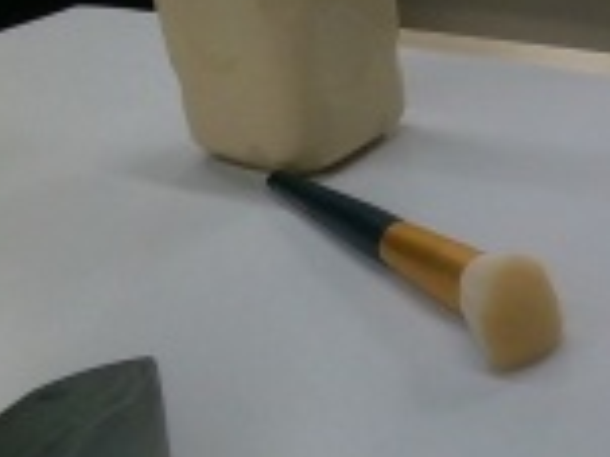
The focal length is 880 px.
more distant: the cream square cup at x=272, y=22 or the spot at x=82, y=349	cream square cup at x=272, y=22
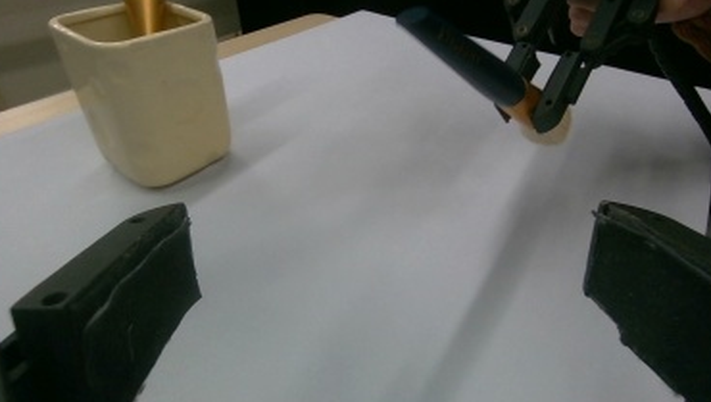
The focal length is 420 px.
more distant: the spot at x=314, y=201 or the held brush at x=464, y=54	spot at x=314, y=201
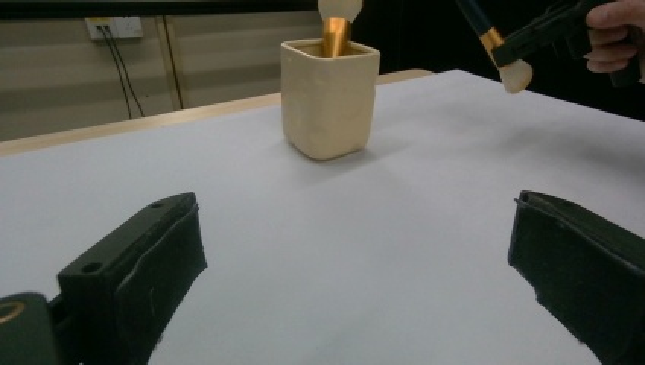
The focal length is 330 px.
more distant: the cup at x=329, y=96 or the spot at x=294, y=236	cup at x=329, y=96
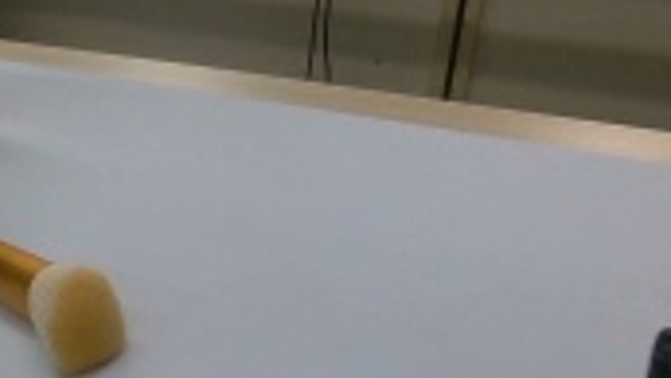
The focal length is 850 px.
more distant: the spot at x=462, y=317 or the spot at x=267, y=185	spot at x=267, y=185
